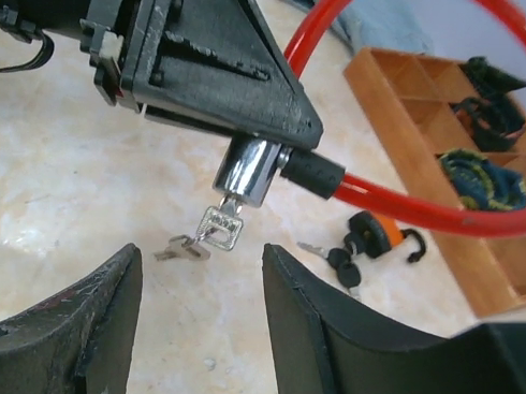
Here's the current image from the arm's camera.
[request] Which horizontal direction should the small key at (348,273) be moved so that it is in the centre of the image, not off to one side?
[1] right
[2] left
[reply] 2
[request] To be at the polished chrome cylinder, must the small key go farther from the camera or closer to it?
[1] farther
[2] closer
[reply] 2
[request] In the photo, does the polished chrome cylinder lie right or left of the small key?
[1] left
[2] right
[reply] 1
